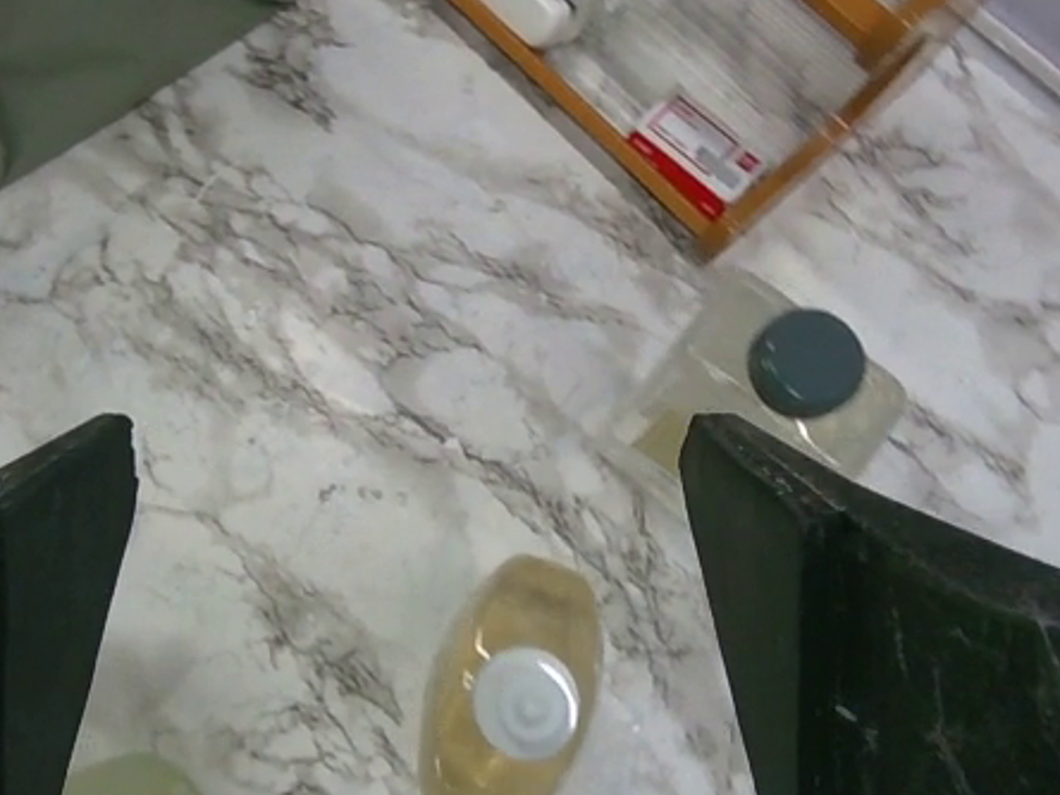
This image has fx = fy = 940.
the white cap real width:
3.0 cm
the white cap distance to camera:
26.2 cm
